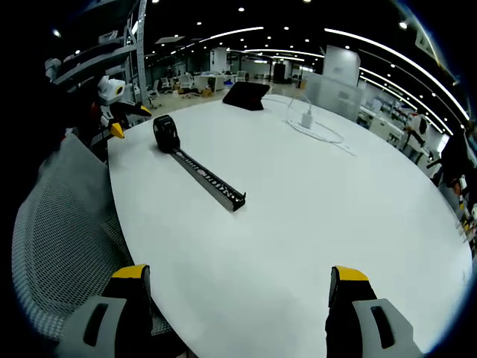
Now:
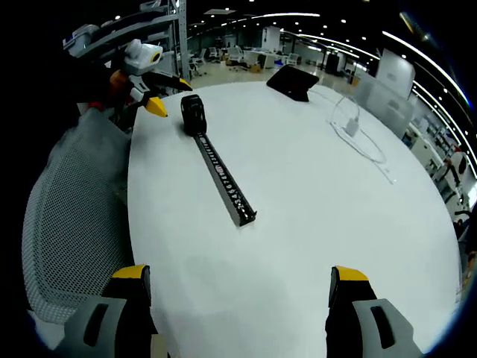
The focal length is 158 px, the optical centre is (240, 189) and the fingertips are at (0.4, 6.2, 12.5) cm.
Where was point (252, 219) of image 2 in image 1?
[243, 202]
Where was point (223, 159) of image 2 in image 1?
[203, 164]
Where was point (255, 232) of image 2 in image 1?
[247, 212]
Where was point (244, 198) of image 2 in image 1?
[230, 188]
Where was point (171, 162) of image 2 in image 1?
[154, 176]
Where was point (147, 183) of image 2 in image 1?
[135, 196]
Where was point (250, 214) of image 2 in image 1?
[240, 198]
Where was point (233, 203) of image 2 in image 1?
[223, 194]
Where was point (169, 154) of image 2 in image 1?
[149, 170]
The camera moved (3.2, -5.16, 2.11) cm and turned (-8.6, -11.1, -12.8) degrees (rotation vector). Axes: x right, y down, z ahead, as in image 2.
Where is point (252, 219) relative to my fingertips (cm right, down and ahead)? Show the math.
Match in image 1: (243, 202)
Lens distortion: small
With the camera's turn undone = (243, 202) rotated by (8.6, 11.1, 12.8) degrees = (274, 182)
Disparity in y = 182 - 219 = -37 px
Pixels from centre = 182 - 189 = -7 px
Depth = (focal length · move down - pixels from centre · move ahead) / disparity = (158 · (-5.16) - (-7) · 2.11) / (-37) = (-815.28 - (-14.77)) / (-37) = -800.51 / (-37) = 21.6 cm
Right of the camera ≈ 1.8 cm
Down from the camera ≈ 4.2 cm
From the fingertips = (right, down, depth) - fingertips = (1.8, 4.2, 21.6) - (0.4, 6.2, 12.5) = (1.4, -2.0, 9.1) cm
Between the fingers? no
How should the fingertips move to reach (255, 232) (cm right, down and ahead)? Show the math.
Match in image 1: (247, 212)
Lens distortion: small
With the camera's turn undone = (247, 212) rotated by (8.6, 11.1, 12.8) degrees = (275, 193)
Disparity in y = 193 - 232 = -39 px
Pixels from centre = 193 - 189 = 4 px
Depth = (focal length · move down - pixels from centre · move ahead) / disparity = (158 · (-5.16) - 4 · 2.11) / (-39) = (-815.28 - 8.44) / (-39) = -823.72 / (-39) = 21.1 cm
Right of the camera ≈ 2.1 cm
Down from the camera ≈ 5.9 cm
From the fingertips = (right, down, depth) - fingertips = (2.1, 5.9, 21.1) - (0.4, 6.2, 12.5) = (1.7, -0.3, 8.6) cm
Between the fingers? no
